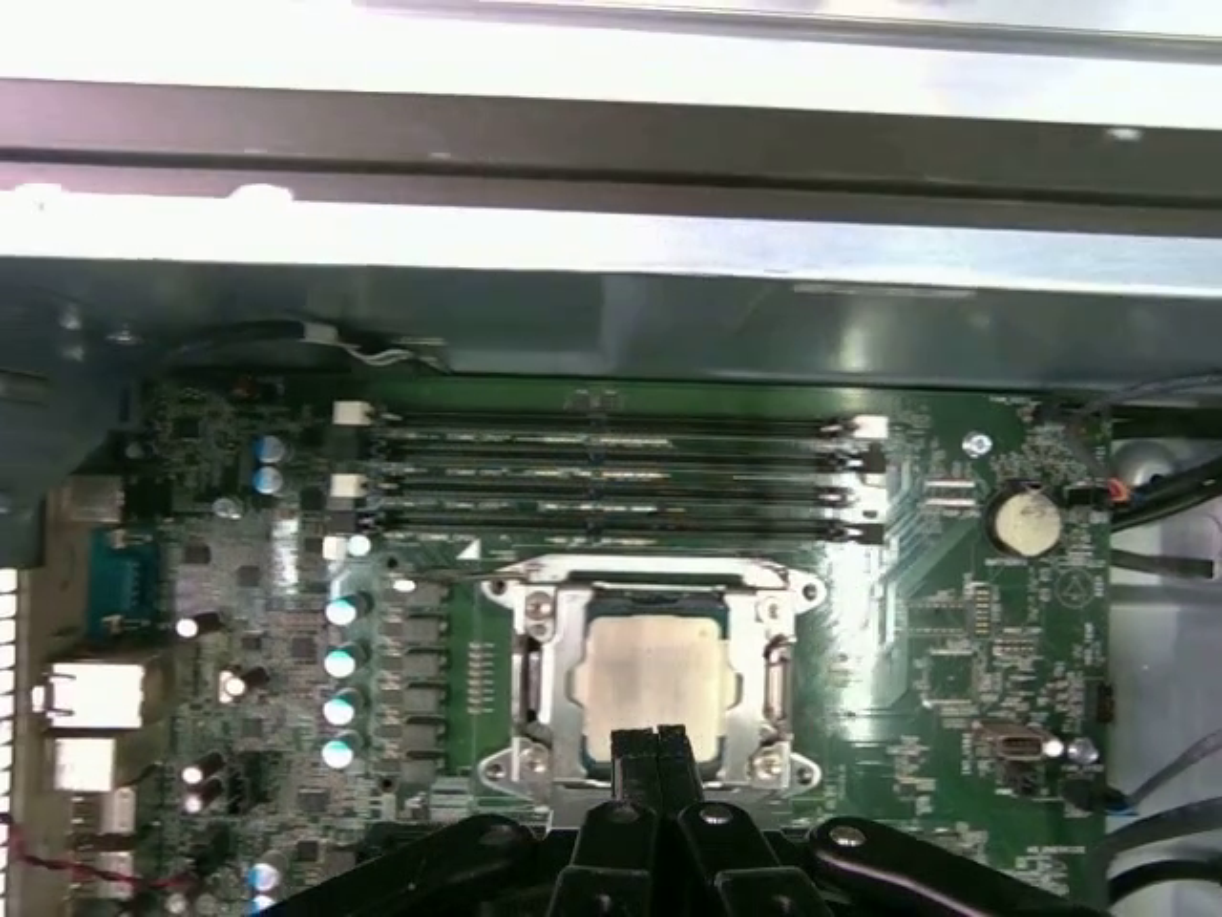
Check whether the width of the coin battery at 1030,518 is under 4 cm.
Yes
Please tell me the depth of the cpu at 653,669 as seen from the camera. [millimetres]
221 mm
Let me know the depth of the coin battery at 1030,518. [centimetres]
22.9 cm
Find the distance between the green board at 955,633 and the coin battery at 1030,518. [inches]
1.6 in
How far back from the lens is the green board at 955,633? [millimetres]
233 mm
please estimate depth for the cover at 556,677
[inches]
8.7 in
